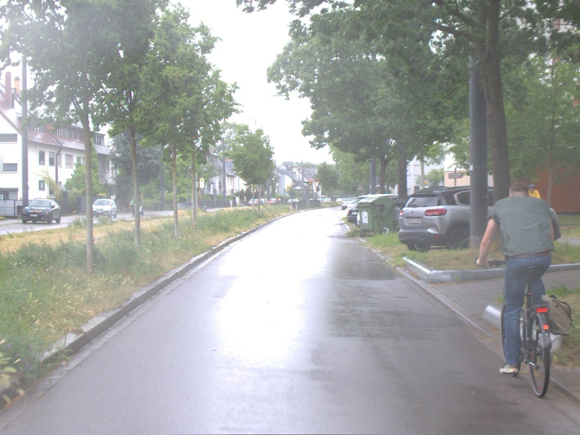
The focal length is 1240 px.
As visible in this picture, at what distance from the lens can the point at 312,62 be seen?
46.8 metres

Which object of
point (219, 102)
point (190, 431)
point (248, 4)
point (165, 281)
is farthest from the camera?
point (219, 102)

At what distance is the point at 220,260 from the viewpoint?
27.0 metres

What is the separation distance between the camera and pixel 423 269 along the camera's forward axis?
24794 millimetres

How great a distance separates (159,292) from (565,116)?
1400 inches

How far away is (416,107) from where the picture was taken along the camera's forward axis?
1539 inches

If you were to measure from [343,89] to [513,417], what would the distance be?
35875 millimetres

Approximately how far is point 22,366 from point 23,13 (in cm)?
1010

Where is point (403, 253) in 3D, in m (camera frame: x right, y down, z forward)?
(2.82, 0.89, 30.91)

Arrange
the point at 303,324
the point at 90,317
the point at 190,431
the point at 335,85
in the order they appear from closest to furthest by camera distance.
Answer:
the point at 190,431
the point at 90,317
the point at 303,324
the point at 335,85

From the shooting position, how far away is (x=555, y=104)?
49.9 m

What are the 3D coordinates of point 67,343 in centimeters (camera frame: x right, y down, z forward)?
(-205, 115, 1140)

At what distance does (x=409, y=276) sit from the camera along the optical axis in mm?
23369

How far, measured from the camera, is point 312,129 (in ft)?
241

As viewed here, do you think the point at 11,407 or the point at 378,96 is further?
the point at 378,96

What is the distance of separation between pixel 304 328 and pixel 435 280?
27.2 ft

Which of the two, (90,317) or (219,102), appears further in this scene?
(219,102)

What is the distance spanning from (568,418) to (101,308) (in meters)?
7.05

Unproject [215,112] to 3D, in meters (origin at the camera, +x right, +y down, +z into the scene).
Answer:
(-2.01, -2.81, 33.49)

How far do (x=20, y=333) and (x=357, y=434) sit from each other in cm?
309

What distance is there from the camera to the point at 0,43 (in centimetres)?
1944

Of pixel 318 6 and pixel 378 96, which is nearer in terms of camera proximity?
pixel 318 6

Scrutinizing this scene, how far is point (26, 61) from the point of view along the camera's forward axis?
19.7m
